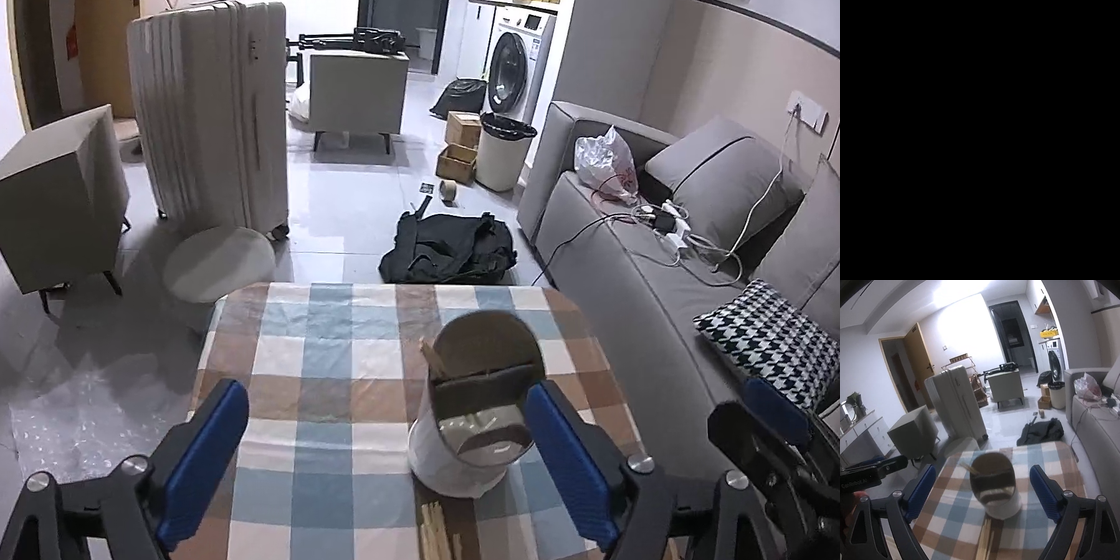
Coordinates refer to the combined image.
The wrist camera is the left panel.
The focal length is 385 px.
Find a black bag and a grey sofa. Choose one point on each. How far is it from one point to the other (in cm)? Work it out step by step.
Black bag: at (448, 247), depth ≈ 111.2 cm
Grey sofa: at (667, 284), depth ≈ 67.2 cm
Offset in the image plane ≈ 44.0 cm
Depth offset = 111.2 − 67.2 = 44.0 cm
Distance = √(offset in the image plane² + depth offset²) = √(44.0² + 44.0²) = 62.2 cm
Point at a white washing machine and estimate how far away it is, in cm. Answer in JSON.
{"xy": [517, 66], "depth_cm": 161.0}
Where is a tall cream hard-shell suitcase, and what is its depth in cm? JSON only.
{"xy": [211, 116], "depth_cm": 75.4}
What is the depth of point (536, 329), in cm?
55.3
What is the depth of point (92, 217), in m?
0.748
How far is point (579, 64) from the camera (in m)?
1.288
